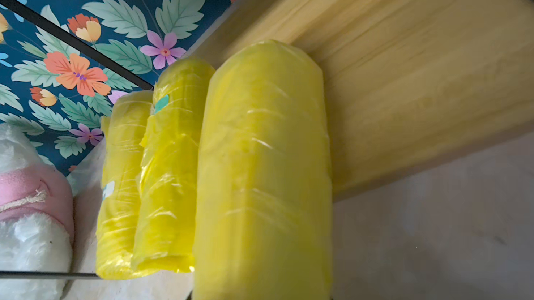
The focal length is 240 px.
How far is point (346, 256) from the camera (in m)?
0.114
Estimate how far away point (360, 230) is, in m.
0.113
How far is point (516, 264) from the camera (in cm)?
8.0
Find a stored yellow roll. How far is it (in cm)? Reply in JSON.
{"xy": [165, 237], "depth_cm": 11.6}
